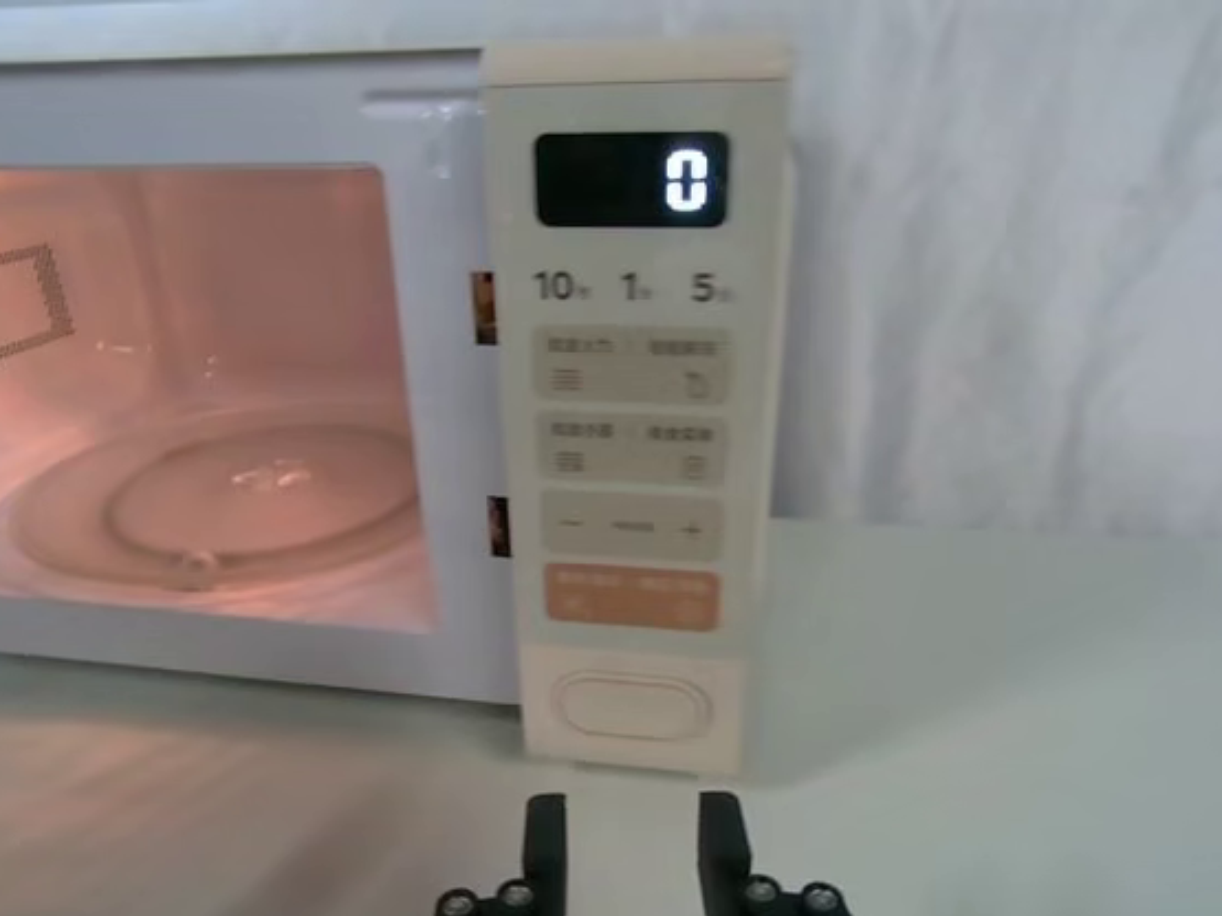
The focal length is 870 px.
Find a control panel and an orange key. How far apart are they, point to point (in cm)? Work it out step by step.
Control panel: at (630, 705), depth ~ 30.9 cm
Orange key: at (630, 597), depth ~ 28.9 cm
Offset in the image plane ~ 4.0 cm
Depth offset = 30.9 - 28.9 = 2.0 cm
Distance = sqrt(offset in the image plane**2 + depth offset**2) = sqrt(4.0**2 + 2.0**2) = 4.5 cm
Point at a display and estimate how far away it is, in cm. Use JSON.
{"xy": [663, 181], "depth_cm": 23.0}
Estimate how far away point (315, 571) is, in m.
0.387
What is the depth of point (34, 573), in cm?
38.8
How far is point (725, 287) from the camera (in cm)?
24.0
